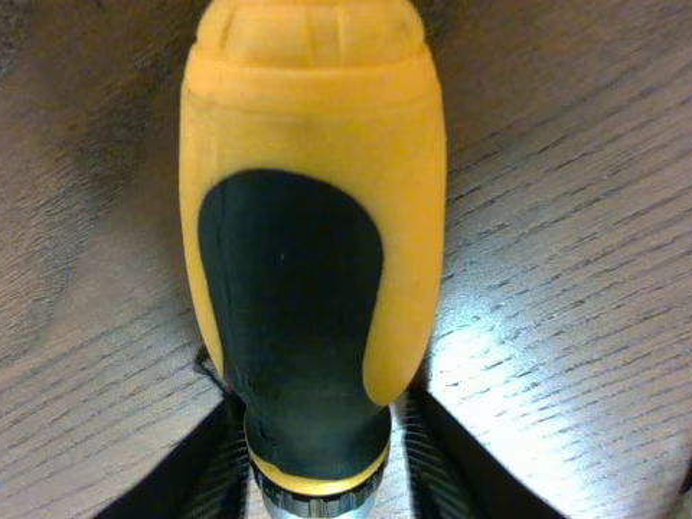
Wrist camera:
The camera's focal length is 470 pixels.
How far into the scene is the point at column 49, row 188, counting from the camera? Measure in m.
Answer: about 0.070 m
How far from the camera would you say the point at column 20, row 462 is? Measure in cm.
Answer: about 10.4 cm
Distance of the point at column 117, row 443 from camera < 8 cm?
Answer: no
